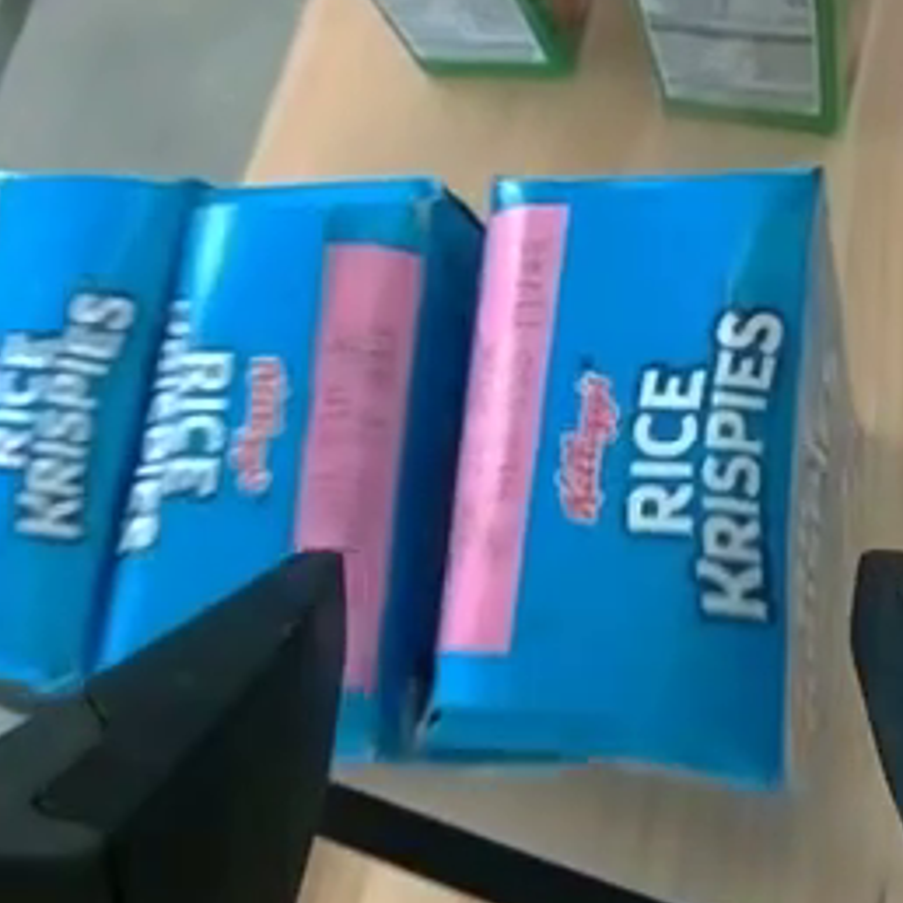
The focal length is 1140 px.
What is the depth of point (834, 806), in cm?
22.3
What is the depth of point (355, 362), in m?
0.14
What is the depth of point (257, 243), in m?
0.15
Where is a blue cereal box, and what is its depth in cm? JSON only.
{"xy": [649, 481], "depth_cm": 12.2}
